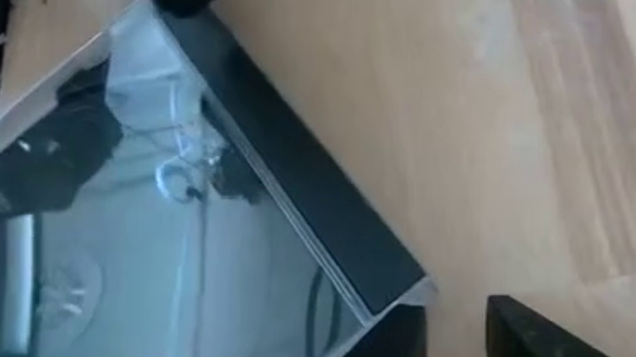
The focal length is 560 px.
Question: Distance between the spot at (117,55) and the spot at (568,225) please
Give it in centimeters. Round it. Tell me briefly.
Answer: 14cm or so.

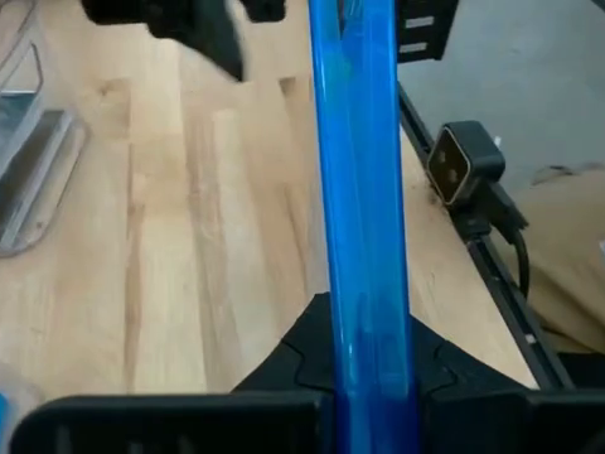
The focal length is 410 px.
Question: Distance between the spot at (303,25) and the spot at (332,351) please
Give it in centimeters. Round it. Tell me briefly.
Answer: 46cm or so.

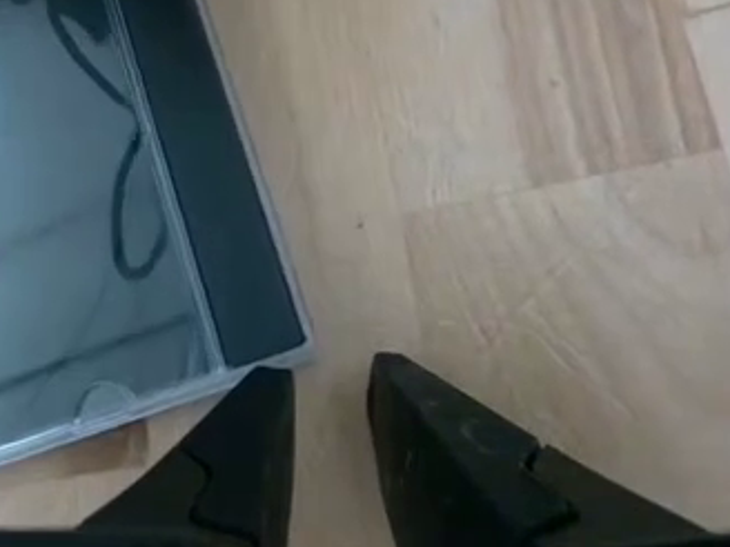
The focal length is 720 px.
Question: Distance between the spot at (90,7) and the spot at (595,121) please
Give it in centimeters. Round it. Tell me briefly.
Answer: 9cm or so.

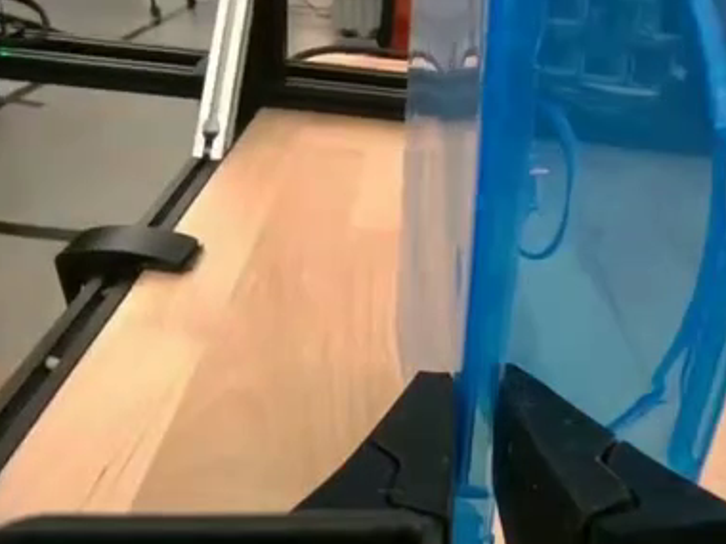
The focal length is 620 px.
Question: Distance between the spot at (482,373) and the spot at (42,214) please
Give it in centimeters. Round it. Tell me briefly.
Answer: 219cm or so.

